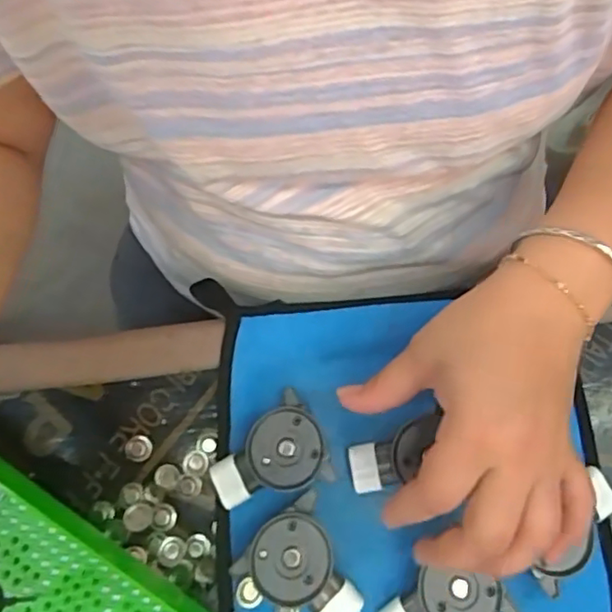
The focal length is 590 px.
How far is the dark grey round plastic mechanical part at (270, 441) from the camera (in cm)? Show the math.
Edge pixels: (208, 471), (321, 433)
Actual span ≈ 6.8 cm
Apparent span = √((321 − 208)² + (471 − 433)²) = 119 px
Depth = focal length × actual span / apparent span = 590 × 6.8 / 119 = 33.7 cm
